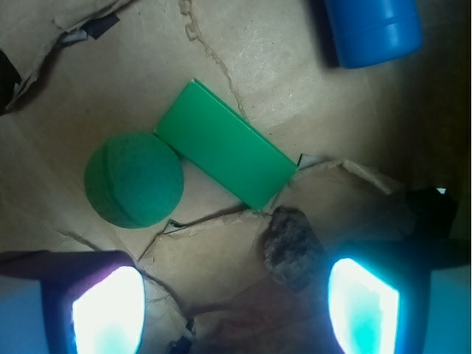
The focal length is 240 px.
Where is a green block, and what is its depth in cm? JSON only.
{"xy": [225, 144], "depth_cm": 10.7}
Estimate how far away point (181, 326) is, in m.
0.14
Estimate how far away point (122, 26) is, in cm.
9.7
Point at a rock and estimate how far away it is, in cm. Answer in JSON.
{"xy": [293, 247], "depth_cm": 12.1}
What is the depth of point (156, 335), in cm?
13.4
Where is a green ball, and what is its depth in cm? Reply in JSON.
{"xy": [133, 180], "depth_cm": 8.5}
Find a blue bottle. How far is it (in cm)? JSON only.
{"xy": [372, 29], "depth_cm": 8.4}
